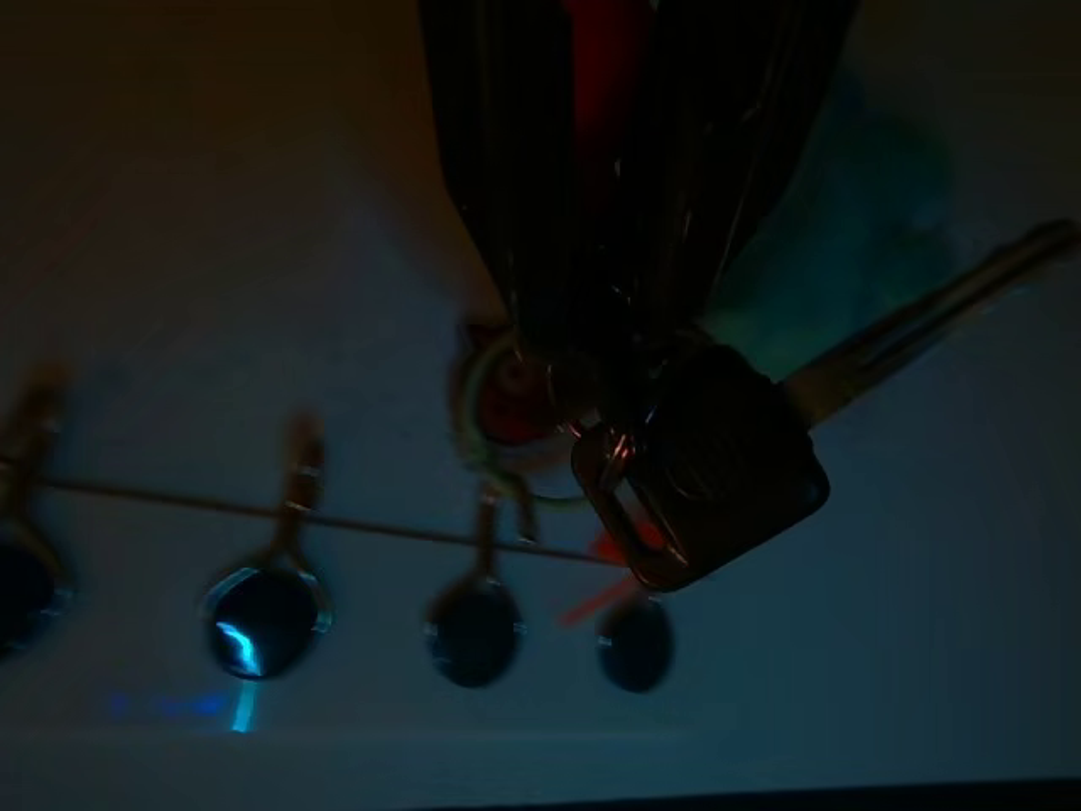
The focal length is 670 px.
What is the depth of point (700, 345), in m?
0.095
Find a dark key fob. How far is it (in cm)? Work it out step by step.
Position in the image: (718, 463)
Endpoints: (601, 519), (791, 405)
Apparent size = √((791 - 601)² + (519 - 405)²) = 222 px
Actual size ≈ 3.3 cm
Distance = focal length × actual size / apparent size = 670 × 3.3 / 222 = 10.0 cm
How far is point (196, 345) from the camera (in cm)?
12.7
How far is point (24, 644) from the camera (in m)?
0.115
